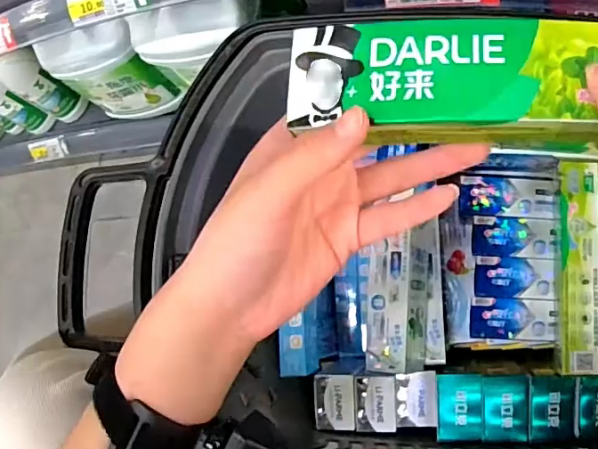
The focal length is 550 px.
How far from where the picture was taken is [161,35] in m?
0.55

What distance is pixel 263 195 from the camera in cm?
21.2

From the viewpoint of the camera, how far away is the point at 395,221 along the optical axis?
237 mm

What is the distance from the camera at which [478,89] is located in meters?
0.20

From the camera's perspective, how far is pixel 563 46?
189mm

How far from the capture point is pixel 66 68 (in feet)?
2.11

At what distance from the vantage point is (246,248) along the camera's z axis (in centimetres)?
21.9

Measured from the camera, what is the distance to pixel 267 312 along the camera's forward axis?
9.63 inches

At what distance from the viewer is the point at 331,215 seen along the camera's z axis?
25.5cm
